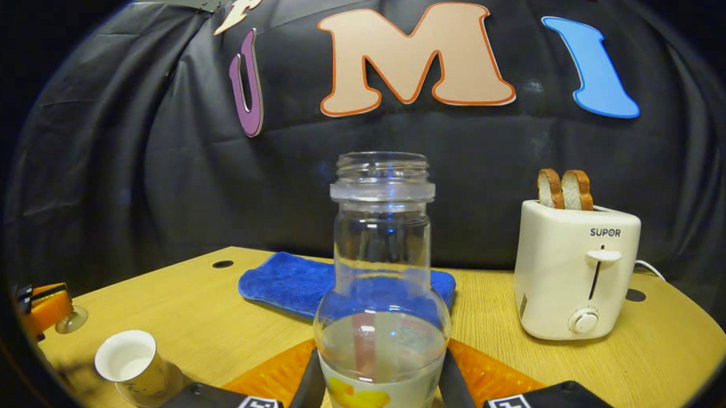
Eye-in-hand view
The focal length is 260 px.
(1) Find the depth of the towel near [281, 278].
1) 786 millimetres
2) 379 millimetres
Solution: 2)
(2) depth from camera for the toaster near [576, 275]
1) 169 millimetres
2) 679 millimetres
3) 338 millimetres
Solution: 1)
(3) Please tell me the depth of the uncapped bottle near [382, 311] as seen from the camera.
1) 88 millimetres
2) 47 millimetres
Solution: 1)
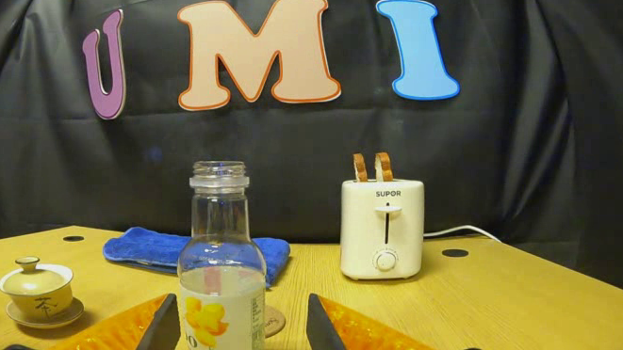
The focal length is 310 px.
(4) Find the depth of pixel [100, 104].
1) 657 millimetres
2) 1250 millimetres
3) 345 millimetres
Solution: 1)
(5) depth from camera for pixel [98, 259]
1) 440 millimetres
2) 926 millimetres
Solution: 1)
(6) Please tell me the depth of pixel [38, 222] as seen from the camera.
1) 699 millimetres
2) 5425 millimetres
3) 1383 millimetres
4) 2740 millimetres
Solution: 1)
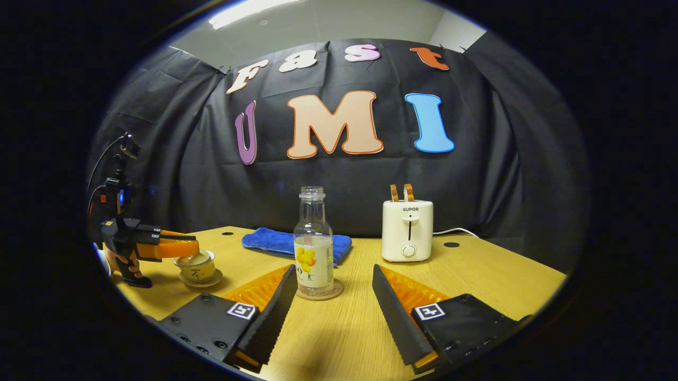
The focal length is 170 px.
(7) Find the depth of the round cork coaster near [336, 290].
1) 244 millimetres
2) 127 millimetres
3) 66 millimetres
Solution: 1)
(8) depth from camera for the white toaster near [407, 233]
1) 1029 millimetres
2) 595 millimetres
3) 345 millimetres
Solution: 3)
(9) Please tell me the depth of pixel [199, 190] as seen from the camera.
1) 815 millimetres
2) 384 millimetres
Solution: 1)
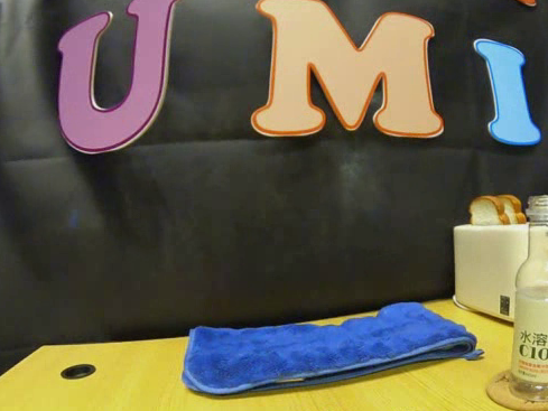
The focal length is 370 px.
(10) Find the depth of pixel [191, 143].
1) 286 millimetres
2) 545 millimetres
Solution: 2)
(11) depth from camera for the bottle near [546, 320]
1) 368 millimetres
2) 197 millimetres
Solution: 2)
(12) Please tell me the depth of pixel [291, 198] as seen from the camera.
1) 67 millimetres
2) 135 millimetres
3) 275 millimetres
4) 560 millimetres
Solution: 4)
